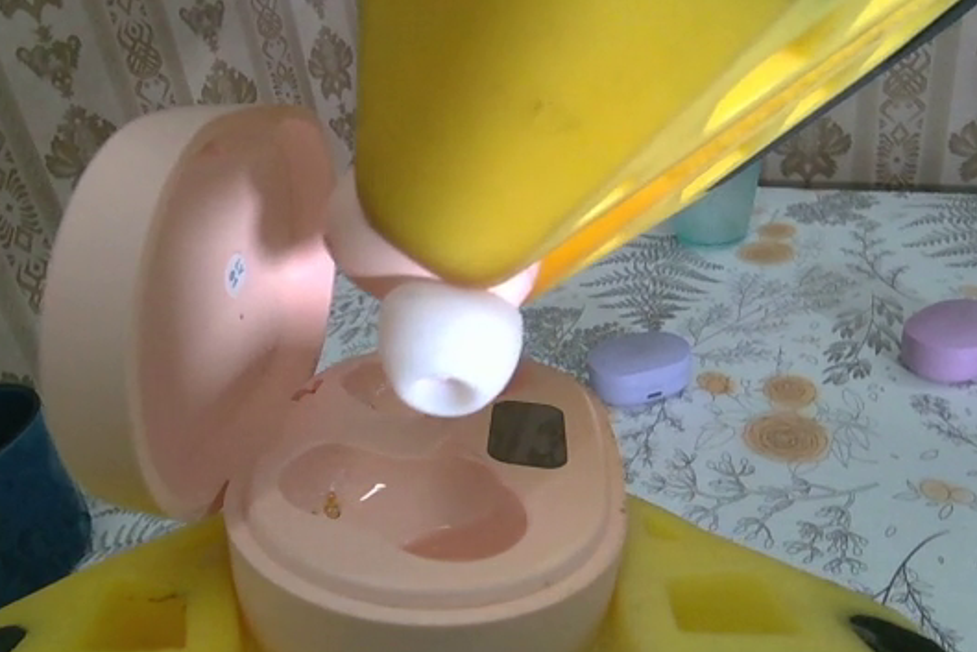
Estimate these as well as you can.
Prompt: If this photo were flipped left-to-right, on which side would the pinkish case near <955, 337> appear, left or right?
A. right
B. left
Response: B

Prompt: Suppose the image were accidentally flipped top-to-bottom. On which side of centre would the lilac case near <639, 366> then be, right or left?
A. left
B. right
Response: B

